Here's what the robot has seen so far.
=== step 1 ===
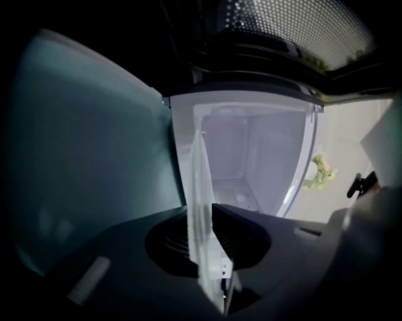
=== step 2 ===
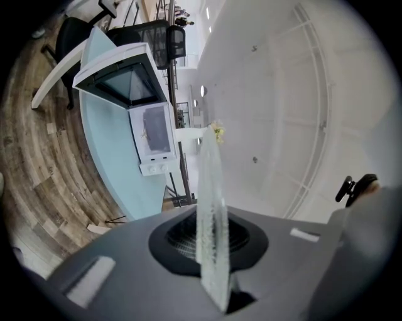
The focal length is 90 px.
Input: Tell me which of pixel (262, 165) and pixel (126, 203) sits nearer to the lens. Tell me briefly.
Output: Closer: pixel (126, 203)
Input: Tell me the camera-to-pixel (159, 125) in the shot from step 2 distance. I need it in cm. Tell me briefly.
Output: Roughly 50.1 cm.
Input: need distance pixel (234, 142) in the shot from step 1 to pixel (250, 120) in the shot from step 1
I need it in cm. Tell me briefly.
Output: The distance is about 11.1 cm.
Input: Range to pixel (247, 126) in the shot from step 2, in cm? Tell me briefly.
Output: That's 333.3 cm.
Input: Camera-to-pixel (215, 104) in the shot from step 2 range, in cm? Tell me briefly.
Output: Approximately 458.4 cm.
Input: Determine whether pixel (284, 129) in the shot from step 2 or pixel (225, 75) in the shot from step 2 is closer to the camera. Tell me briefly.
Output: Going with pixel (284, 129) in the shot from step 2.
